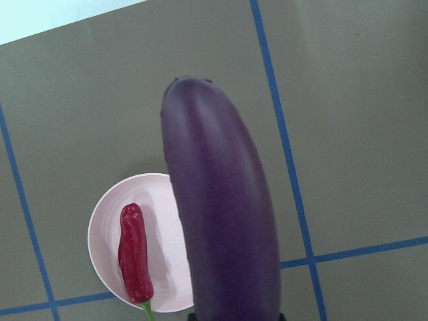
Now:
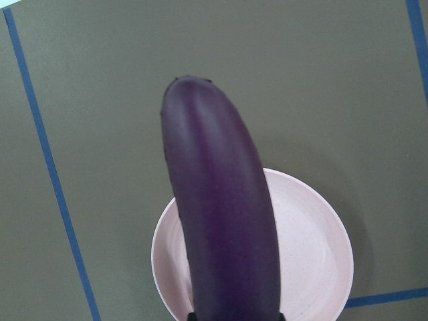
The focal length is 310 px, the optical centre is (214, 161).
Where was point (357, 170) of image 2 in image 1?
hidden
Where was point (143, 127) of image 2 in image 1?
[85, 143]
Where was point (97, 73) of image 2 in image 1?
[51, 103]
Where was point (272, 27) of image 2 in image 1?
[176, 75]
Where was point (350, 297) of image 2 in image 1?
hidden
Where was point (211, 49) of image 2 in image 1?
[134, 88]
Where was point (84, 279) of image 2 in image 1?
[39, 259]
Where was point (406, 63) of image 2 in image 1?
[265, 103]
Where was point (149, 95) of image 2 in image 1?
[90, 120]
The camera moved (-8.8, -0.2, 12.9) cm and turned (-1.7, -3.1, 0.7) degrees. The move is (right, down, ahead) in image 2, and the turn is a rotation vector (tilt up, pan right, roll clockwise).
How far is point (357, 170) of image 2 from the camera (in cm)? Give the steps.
In image 1: hidden, so can't triangulate
Depth ≈ 31.0 cm
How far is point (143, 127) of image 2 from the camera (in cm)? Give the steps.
In image 1: (85, 143)
Lens distortion: small
Corrected for the turn = (85, 143) rotated by (1.7, 3.1, -0.7) degrees = (104, 136)
Shift in x = 104 - 143 = -39 px
Pixels from centre = 104 - 214 = -110 px
Depth = (focal length · move right - pixels from centre · move ahead) / shift = (310 · (-8.8) - (-110) · 12.9) / (-39) = (-2728 - (-1419)) / (-39) = -1309 / (-39) = 33.6 cm
